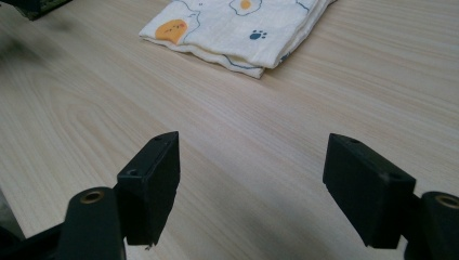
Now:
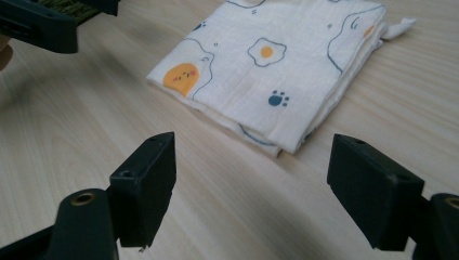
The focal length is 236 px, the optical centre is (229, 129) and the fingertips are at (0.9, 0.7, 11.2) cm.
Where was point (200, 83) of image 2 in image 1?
[190, 30]
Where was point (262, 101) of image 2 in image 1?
[244, 37]
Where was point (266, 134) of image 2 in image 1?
[250, 58]
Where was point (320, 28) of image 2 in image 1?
out of view
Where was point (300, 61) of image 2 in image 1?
[274, 8]
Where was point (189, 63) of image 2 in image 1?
[178, 19]
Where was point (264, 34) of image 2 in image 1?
out of view
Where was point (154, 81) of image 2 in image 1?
[146, 36]
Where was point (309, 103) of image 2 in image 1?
[283, 33]
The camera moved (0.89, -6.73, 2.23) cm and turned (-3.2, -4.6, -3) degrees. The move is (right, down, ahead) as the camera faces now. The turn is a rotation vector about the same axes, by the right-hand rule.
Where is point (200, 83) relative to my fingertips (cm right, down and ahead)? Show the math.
In image 1: (190, 30)
Lens distortion: small
Without the rotation = (190, 30) rotated by (3.2, 4.6, 3) degrees = (214, 14)
Disparity in y = 14 - 83 = -69 px
Pixels from centre = 14 - 129 = -115 px
Depth = (focal length · move down - pixels from centre · move ahead) / disparity = (236 · (-6.73) - (-115) · 2.23) / (-69) = (-1588.28 - (-256.45)) / (-69) = -1331.83 / (-69) = 19.3 cm
Right of the camera = (x - centre x) · depth / focal length = (200 - 229) · 19.3 / 236 = -2.4 cm
Down from the camera = (y - centre y) · depth / focal length = (83 - 129) · 19.3 / 236 = -3.8 cm
Offset = (right, down, depth) - fingertips = (-2.4, -3.8, 19.3) - (0.9, 0.7, 11.2) = (-3.3, -4.5, 8.1) cm
Between the fingers? no
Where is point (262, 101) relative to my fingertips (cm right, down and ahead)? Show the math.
In image 1: (244, 37)
Lens distortion: small
Without the rotation = (244, 37) rotated by (3.2, 4.6, 3) degrees = (269, 22)
Disparity in y = 22 - 101 = -79 px
Pixels from centre = 22 - 129 = -107 px
Depth = (focal length · move down - pixels from centre · move ahead) / disparity = (236 · (-6.73) - (-107) · 2.23) / (-79) = (-1588.28 - (-238.61)) / (-79) = -1349.67 / (-79) = 17.1 cm
Right of the camera = (x - centre x) · depth / focal length = (262 - 229) · 17.1 / 236 = 2.4 cm
Down from the camera = (y - centre y) · depth / focal length = (101 - 129) · 17.1 / 236 = -2.0 cm
Offset = (right, down, depth) - fingertips = (2.4, -2.0, 17.1) - (0.9, 0.7, 11.2) = (1.5, -2.7, 5.9) cm
Between the fingers? no
